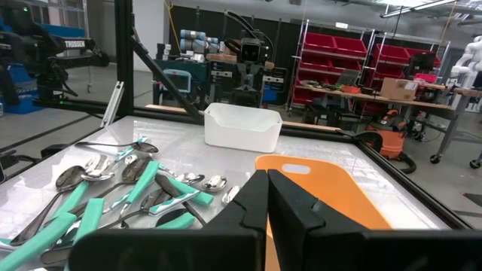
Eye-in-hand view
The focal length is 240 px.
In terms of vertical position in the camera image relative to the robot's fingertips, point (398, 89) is further up.
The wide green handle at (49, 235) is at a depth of 26 centimeters.
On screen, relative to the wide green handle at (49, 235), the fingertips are higher.
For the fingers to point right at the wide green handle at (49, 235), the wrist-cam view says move down.
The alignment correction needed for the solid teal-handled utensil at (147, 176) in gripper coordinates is 16 centimeters left and 14 centimeters down.
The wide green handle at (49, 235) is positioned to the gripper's left.
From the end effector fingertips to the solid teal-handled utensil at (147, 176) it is 34 centimeters.
